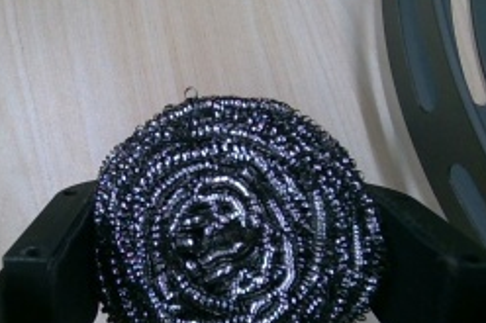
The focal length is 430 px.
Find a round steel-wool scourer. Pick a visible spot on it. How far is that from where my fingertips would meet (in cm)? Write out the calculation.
Where the fingertips would meet: pixel (221, 202), depth ≈ 11.2 cm
Round steel-wool scourer: pixel (238, 253), depth ≈ 7.0 cm
Ahead = object depth − fingertip depth = 7.0 − 11.2 = -4.2 cm
Right of the fingertips ≈ 0.0 cm
Down from the fingertips ≈ 0.6 cm
Distance = √(ahead² + right² + down²) = √((-4.2)² + 0.0² + 0.6²) = 4.2 cm
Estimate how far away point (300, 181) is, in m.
0.07
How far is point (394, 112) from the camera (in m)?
0.17
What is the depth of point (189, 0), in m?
0.19
